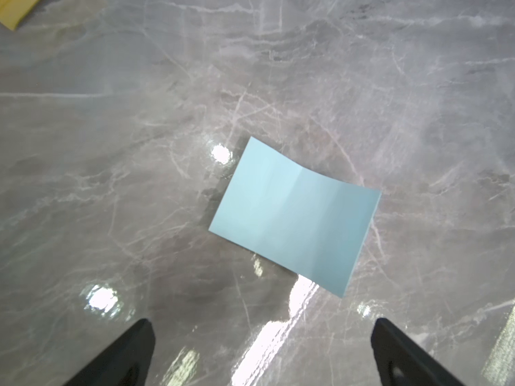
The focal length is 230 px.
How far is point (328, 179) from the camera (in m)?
0.129
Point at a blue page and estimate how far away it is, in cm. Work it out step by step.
Position in the image: (295, 215)
Edge pixels: (227, 187), (362, 245)
Size in pixels = √((362 - 227)² + (245 - 187)²) = 147 px
Physical size ≈ 7.4 cm
Distance from the camera = focal length · physical size / size in pixels = 230 · 7.4 / 147 = 11.6 cm
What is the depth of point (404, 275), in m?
0.154
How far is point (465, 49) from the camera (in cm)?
17.0
